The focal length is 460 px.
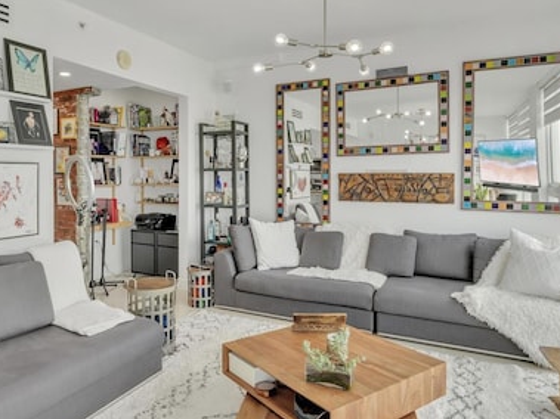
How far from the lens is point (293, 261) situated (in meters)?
4.54

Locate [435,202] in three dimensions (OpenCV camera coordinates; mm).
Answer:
(1454, -75, 4591)

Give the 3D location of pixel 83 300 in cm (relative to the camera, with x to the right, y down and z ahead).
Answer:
(-134, 62, 305)

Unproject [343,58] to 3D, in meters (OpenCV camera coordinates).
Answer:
(0.65, -1.59, 4.84)

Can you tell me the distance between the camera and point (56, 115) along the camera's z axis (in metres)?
5.10

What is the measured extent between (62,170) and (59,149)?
251 mm

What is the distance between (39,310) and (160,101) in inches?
149

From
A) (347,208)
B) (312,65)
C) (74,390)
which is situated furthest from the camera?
(347,208)

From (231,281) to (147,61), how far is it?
2294 millimetres

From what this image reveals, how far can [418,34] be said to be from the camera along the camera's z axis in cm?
453

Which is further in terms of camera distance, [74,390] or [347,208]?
[347,208]

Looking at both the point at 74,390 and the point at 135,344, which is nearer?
the point at 74,390

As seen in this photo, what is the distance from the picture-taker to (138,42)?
4204 millimetres

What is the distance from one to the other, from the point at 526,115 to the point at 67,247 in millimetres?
3965

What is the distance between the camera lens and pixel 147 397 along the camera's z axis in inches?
104

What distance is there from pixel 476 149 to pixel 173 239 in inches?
133

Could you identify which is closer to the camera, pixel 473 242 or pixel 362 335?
pixel 362 335

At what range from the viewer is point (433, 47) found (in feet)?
14.8

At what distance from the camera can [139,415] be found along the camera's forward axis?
8.05 ft

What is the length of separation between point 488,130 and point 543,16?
1.04 metres

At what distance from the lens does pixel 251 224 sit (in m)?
4.60

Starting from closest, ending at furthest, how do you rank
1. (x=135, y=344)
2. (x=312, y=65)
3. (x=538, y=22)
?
(x=135, y=344) → (x=312, y=65) → (x=538, y=22)

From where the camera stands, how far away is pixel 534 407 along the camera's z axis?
275cm
